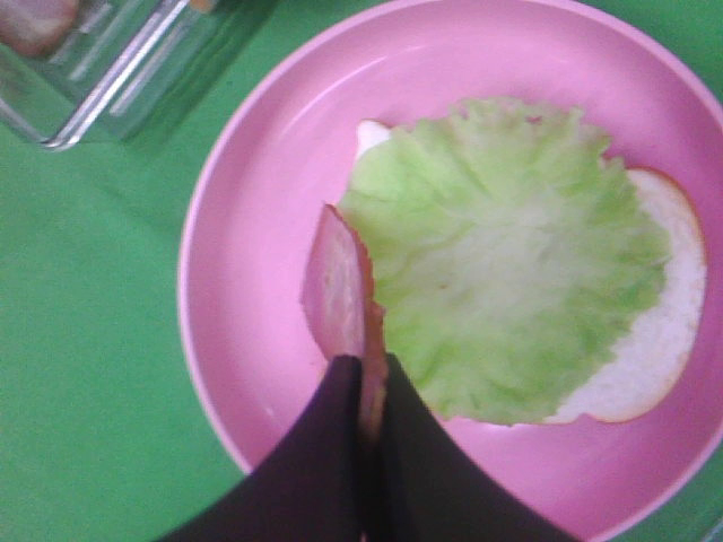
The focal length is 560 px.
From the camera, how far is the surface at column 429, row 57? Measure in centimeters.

about 21.2 cm

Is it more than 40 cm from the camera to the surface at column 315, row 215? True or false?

false

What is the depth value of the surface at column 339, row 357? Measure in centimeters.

about 11.6 cm

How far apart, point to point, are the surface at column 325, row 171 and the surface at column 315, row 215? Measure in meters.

about 0.018 m

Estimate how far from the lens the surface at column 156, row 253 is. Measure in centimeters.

about 23.3 cm

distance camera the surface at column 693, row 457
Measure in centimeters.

about 19.7 cm

